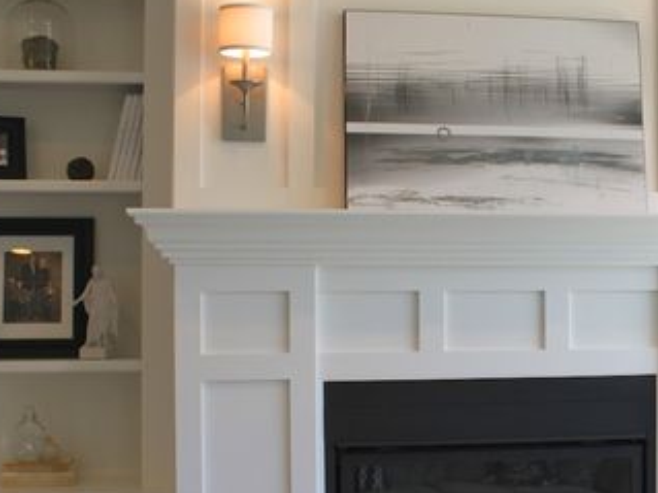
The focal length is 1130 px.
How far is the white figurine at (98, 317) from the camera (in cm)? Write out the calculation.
Edge pixels: (98, 265), (98, 359)
Actual span ≈ 28.1 cm
Span in the image = 359 - 265 = 94 px
Distance from the camera = focal length · actual span / span in the image = 1130 · 28.1 / 94 = 337.8 cm
